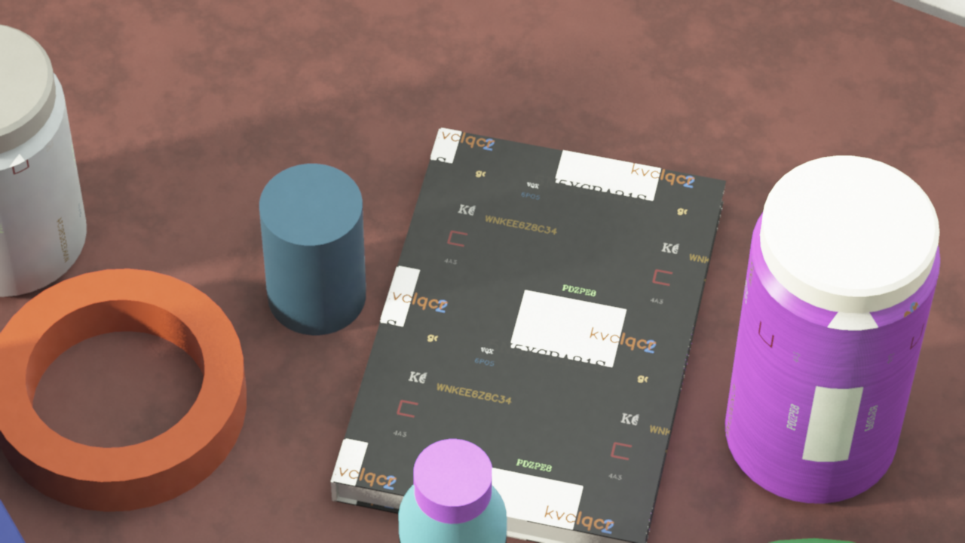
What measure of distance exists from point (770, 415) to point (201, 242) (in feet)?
0.924

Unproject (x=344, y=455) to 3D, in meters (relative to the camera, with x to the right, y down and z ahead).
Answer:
(-0.058, 0.077, 1.170)

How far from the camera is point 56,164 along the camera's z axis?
1.183 metres

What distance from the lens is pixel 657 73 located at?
4.317 ft

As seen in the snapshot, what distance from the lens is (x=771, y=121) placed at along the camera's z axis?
51.15 inches

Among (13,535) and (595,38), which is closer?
(13,535)

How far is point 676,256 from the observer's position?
48.53 inches

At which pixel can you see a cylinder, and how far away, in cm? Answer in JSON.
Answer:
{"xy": [314, 249], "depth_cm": 117.4}

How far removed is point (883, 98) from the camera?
1308mm

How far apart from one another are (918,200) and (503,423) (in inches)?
8.28

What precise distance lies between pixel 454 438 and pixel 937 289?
0.234m

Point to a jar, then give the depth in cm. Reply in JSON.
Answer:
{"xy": [831, 328], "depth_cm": 106.8}

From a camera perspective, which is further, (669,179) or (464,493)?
(669,179)

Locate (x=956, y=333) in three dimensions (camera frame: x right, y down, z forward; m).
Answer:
(0.209, 0.027, 1.229)

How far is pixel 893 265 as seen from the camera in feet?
3.478

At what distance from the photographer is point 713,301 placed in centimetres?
123.8

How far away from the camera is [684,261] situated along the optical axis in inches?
48.46

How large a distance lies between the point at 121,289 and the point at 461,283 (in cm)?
14.8

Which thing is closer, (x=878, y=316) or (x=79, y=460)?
(x=878, y=316)
